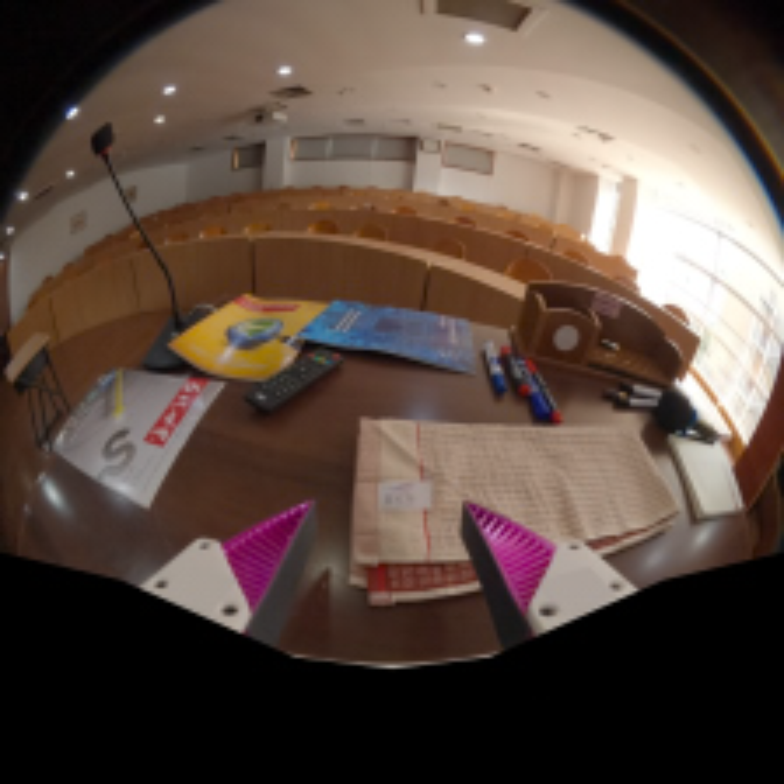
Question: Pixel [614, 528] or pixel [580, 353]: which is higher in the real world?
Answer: pixel [580, 353]

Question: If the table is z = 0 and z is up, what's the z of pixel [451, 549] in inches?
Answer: about 0.7 inches

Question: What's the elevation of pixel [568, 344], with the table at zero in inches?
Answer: about 1.9 inches

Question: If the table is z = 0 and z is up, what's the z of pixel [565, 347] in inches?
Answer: about 1.6 inches

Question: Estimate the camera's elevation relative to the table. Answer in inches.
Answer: about 9.5 inches

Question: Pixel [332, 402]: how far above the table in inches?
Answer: about 0.0 inches

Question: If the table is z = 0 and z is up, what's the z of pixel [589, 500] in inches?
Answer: about 0.6 inches

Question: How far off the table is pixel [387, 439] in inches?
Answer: about 0.7 inches

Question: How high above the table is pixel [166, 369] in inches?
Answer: about 0.0 inches

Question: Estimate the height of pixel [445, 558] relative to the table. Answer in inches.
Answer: about 0.7 inches

